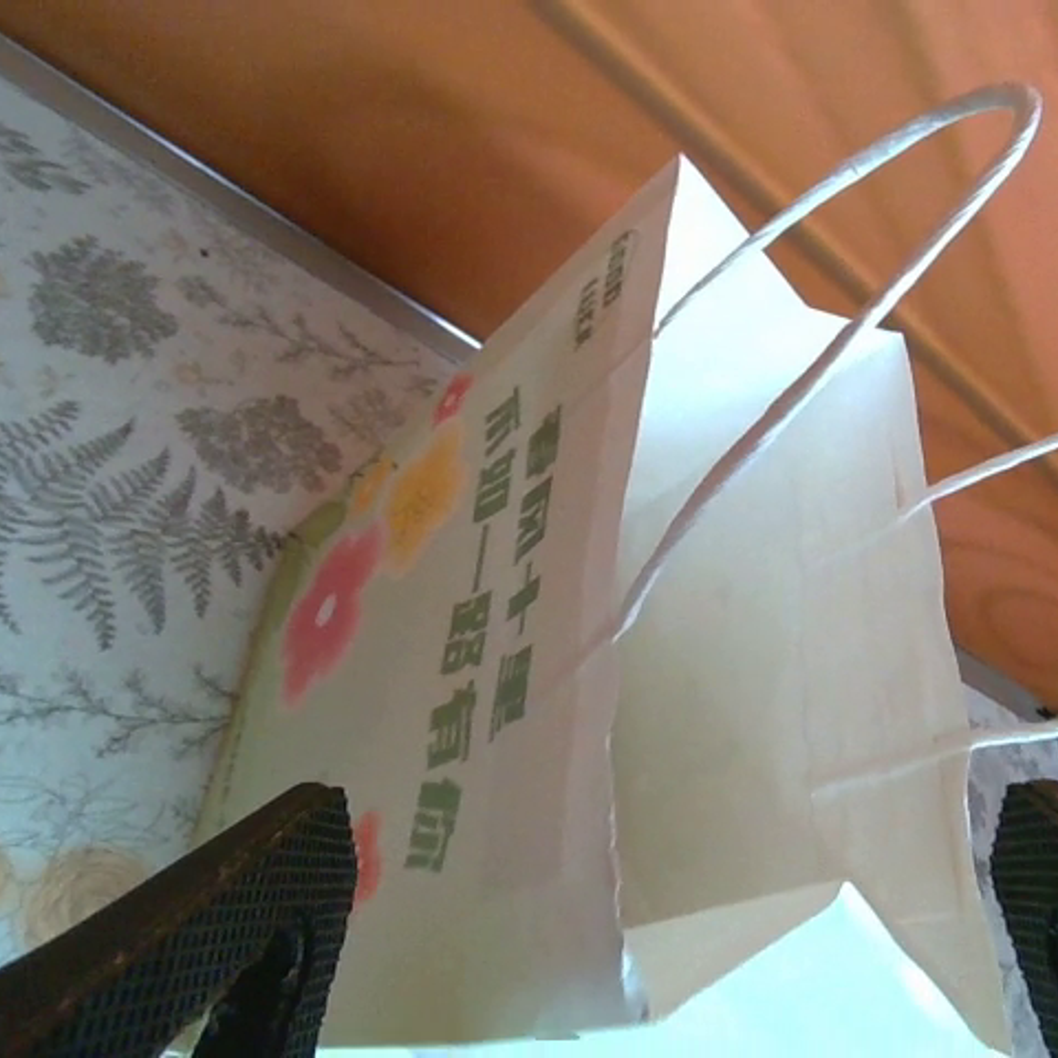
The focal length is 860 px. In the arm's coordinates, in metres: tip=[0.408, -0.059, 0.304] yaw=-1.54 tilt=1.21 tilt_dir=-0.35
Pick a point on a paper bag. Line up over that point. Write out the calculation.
Paper bag: at (602, 827)
Going straight down, the gripper lands at: (32, 1000)
Error right in the image ≈ 0.022 m
Error up in the image ≈ 0.011 m
Image right, in the arm's axes = (cos(yaw), sin(yaw)) = (cos(-1.54), sin(-1.54)) = (0.031, -1.000)
Image up, in the arm's axes = (-sin(yaw), cos(yaw)) = (1.000, 0.031)
Move = error right × image right + error up × image up = 0.022 × (0.031, -1.000) + 0.011 × (1.000, 0.031) = (0.012, -0.022) m
New position = tip + move = (0.408, -0.059) + (0.012, -0.022) = (0.420, -0.081) m
Distance to move = √(0.012² + (-0.022)²) = 0.025 m
Lined up to begin with (within 0.02 m)? 0.025 ≥ 0.02, so no
